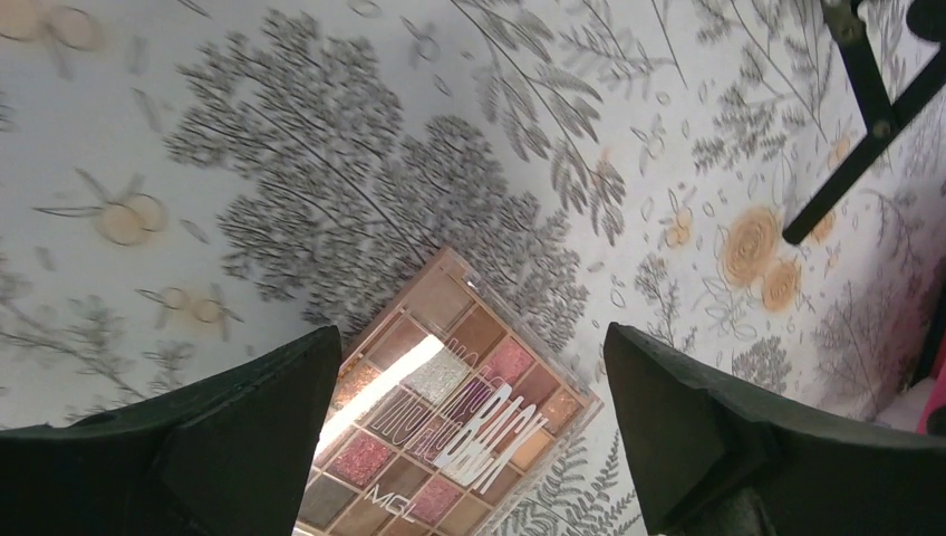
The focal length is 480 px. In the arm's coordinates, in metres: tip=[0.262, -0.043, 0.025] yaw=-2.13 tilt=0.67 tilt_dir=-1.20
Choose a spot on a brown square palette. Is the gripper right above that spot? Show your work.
Brown square palette: pixel (457, 407)
Where the gripper would land: (443, 308)
Offset right in the picture ≈ 0.004 m
Offset up in the picture ≈ -0.041 m
Picture right, in the arm's axes = (cos(yaw), sin(yaw)) = (cos(-2.13), sin(-2.13)) = (-0.531, -0.848)
Picture up, in the arm's axes = (-sin(yaw), cos(yaw)) = (0.848, -0.531)
Move = offset right × picture right + offset up × picture up = 0.004 × (-0.531, -0.848) + (-0.041) × (0.848, -0.531) = (-0.037, 0.018) m
Goal = tip + move = (0.262, -0.043) + (-0.037, 0.018) = (0.225, -0.025) m
Length of the move = √((-0.037)² + 0.018²) = 0.041 m
Lined up (within 0.02 m)? 0.041 ≥ 0.02, so no
